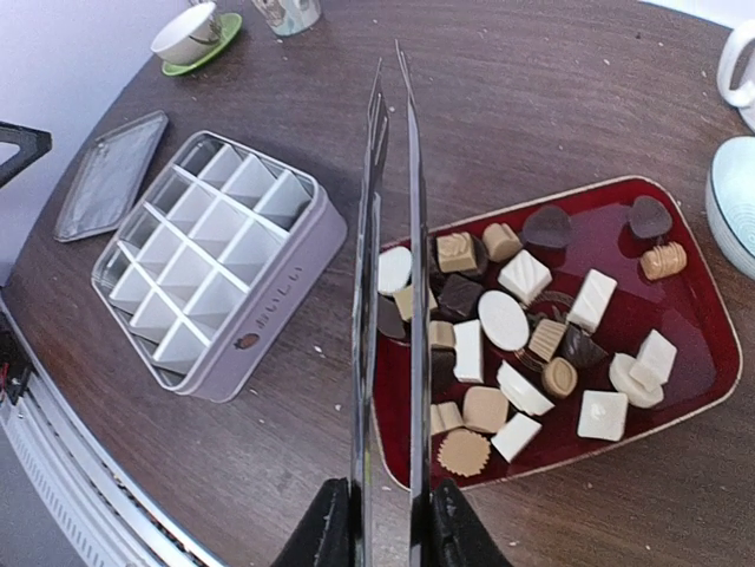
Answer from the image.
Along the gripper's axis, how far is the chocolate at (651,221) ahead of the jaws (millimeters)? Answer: 164 mm
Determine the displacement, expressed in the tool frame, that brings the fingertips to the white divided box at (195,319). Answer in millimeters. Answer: left by 139 mm, down by 47 mm, forward by 172 mm
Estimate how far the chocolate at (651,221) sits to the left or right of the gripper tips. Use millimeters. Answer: right by 181 mm
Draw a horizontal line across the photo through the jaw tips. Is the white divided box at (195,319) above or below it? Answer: above
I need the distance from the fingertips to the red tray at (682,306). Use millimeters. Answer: 241 mm
